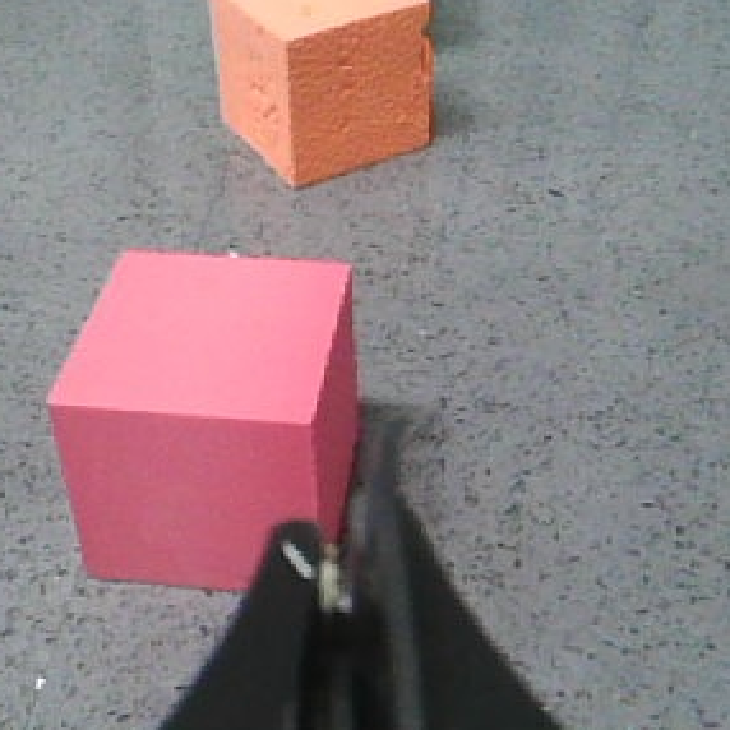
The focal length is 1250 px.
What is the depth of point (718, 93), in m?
0.507
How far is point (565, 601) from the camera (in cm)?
30.6
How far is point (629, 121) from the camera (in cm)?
49.1
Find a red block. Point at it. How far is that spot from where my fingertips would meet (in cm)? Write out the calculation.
Where the fingertips would meet: at (355, 614), depth ≈ 11.7 cm
Red block: at (205, 402), depth ≈ 28.2 cm
Forward = object depth - fingertip depth = 28.2 - 11.7 = 16.5 cm
Right of the fingertips ≈ -2.9 cm
Down from the fingertips ≈ -0.2 cm
Straight-line distance = sqrt(forward^2 + right^2 + down^2) = sqrt(16.5^2 + (-2.9)^2 + (-0.2)^2) = 16.8 cm
